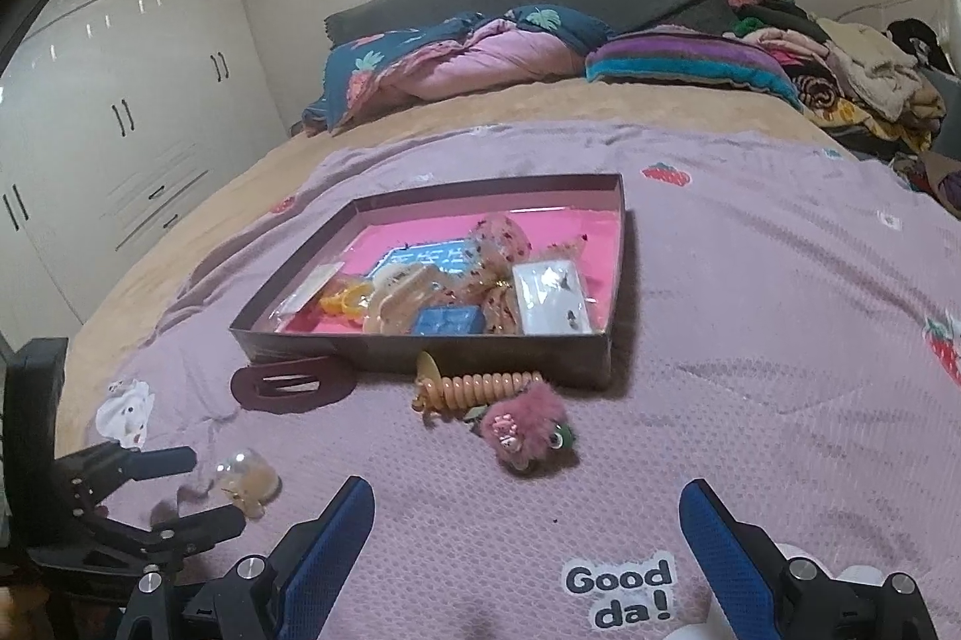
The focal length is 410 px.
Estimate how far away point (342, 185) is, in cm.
54.6
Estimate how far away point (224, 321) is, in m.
0.354
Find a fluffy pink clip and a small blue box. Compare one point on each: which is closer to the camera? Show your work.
Fluffy pink clip: at (520, 427), depth ≈ 18.4 cm
Small blue box: at (436, 320), depth ≈ 24.5 cm
Comparison: 18.4 < 24.5
Answer: fluffy pink clip
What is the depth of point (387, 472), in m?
0.206
